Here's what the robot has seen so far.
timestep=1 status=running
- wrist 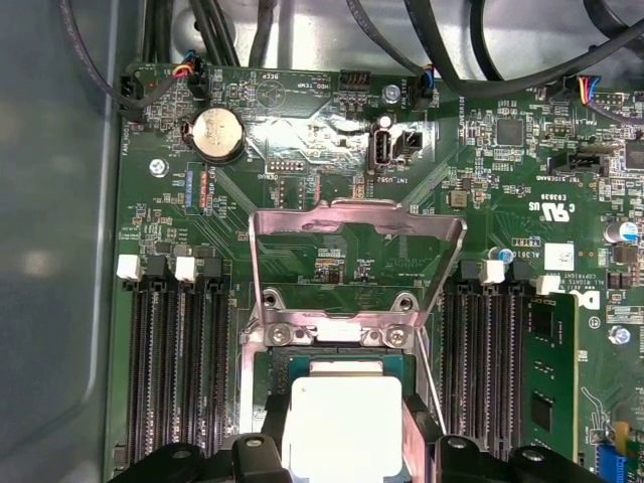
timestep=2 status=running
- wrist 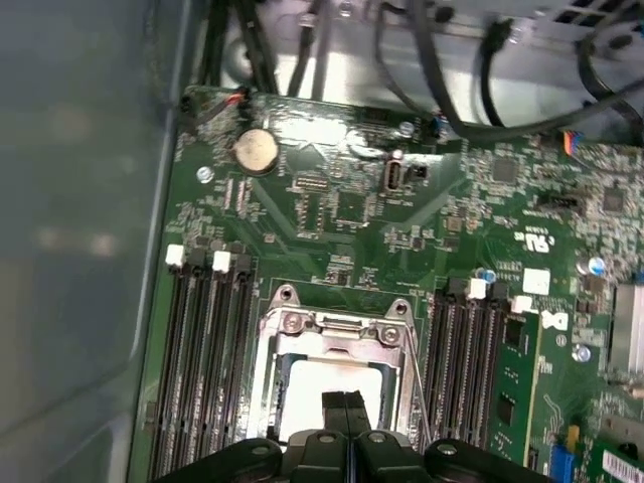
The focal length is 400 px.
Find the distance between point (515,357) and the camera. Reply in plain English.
Point (515,357) sits 17.5 cm from the camera.
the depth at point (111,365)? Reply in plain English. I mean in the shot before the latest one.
In camera coordinates, point (111,365) has a depth of 15.5 cm.
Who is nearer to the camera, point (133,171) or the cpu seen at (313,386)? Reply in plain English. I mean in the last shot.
Measured from the camera, the closer of point (133,171) and the cpu seen at (313,386) is point (133,171).
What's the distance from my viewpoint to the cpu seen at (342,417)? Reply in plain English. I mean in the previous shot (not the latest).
Relative to the camera, the cpu seen at (342,417) sits at a depth of 14.8 cm.
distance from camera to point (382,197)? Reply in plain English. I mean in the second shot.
Point (382,197) is at a depth of 19.6 cm.
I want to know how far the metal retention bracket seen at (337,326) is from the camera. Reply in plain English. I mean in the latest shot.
Along the camera's viewing axis, the metal retention bracket seen at (337,326) is 18.7 cm out.
